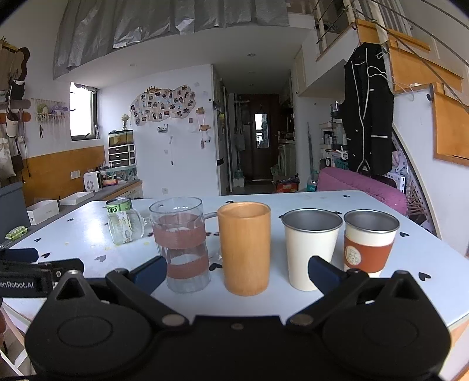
Point to a brown sleeve, then give the depth in inches. (Use "unknown" if it's out of view.)
(373, 256), 9 inches
Give the pixel coordinates of a white steel cup. (Use "unknown" if it's out of view.)
(311, 248)
how big is the wooden cup lengthwise
Measure in inches. No need to be exact. (Use "unknown" if it's out of view.)
The length of the wooden cup is about 5 inches.
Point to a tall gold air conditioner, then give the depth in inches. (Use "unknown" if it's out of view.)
unknown
